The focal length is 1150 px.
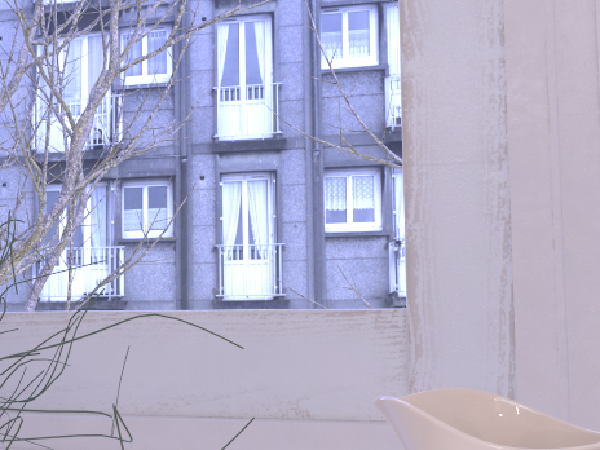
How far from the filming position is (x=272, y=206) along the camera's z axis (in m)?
4.62

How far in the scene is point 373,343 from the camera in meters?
1.15

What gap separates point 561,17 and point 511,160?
14 cm

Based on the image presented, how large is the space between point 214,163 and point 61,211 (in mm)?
1655

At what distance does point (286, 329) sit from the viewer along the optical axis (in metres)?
1.17

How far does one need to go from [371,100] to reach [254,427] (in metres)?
3.50

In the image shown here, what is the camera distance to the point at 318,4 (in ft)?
15.2

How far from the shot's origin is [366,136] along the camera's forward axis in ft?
14.9

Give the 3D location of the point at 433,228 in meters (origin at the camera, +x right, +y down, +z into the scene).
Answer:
(0.13, 0.00, 1.15)

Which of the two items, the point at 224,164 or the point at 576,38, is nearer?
the point at 576,38

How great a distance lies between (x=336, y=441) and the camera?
3.67 feet

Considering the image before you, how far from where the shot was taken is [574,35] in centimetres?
108

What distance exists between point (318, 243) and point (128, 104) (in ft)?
3.33

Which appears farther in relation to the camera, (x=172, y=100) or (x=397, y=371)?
(x=172, y=100)

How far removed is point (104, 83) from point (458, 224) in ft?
6.82

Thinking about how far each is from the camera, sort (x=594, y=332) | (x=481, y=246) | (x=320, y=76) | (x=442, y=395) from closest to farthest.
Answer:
(x=442, y=395) → (x=594, y=332) → (x=481, y=246) → (x=320, y=76)

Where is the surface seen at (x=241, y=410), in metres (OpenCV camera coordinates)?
(-0.06, 0.19, 1.18)

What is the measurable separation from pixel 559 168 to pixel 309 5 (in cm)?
366

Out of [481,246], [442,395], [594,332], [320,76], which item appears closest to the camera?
[442,395]

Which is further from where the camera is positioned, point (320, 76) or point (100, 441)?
point (320, 76)

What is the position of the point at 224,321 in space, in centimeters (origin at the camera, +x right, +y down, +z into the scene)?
(-8, 10, 119)

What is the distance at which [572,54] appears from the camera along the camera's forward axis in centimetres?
108

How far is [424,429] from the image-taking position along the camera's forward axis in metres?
0.48
